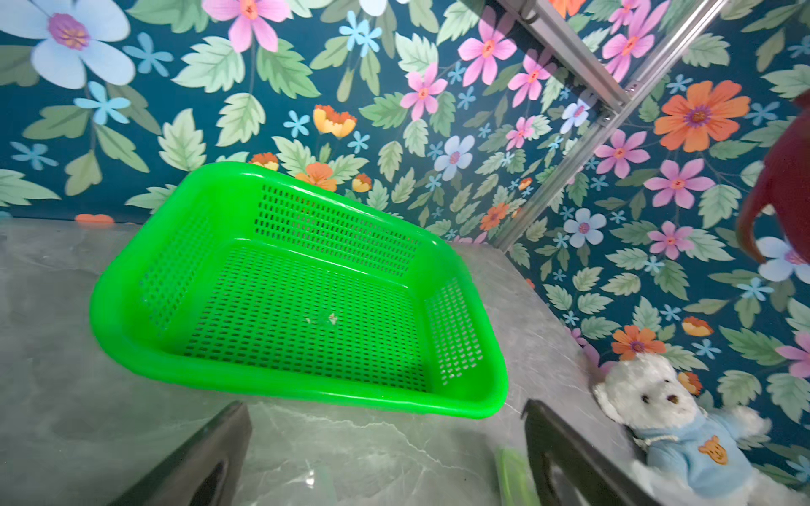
remaining stroke from the jaw tips to the green basket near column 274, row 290:
10 inches
the green basket left-right relation to gripper:
left
